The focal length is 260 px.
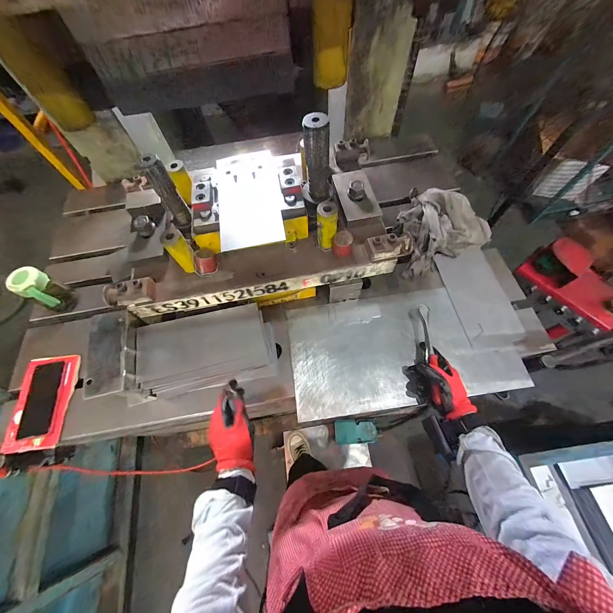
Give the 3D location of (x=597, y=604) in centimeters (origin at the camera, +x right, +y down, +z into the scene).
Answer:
(17.8, 18.3, 16.2)

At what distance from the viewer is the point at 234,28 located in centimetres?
28.1

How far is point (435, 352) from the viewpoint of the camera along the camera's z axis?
55.7 centimetres

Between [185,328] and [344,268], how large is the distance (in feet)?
1.20

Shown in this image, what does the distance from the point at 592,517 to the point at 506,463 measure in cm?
106.8

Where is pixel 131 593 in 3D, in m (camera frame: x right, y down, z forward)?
(-0.791, 1.296, 1.195)

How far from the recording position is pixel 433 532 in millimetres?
237

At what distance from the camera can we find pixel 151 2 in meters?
0.26

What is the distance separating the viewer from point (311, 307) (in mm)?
661

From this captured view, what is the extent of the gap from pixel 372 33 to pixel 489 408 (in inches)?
74.61

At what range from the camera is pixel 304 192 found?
58.9 centimetres

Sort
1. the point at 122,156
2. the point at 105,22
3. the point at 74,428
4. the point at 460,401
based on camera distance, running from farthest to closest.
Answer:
the point at 122,156, the point at 74,428, the point at 460,401, the point at 105,22

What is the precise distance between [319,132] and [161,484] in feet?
5.80

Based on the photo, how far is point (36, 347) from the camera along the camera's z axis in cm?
64.6

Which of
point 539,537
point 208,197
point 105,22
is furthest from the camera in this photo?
point 208,197

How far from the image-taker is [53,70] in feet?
0.87

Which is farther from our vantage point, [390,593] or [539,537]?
[539,537]

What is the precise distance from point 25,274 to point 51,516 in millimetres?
850

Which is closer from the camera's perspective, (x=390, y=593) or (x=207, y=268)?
(x=390, y=593)

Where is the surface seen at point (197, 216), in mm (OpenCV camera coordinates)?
(-217, -179, 524)

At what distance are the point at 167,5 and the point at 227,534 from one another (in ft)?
2.00

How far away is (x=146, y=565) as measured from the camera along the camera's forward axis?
126.3 cm

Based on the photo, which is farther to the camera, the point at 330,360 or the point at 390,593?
the point at 330,360
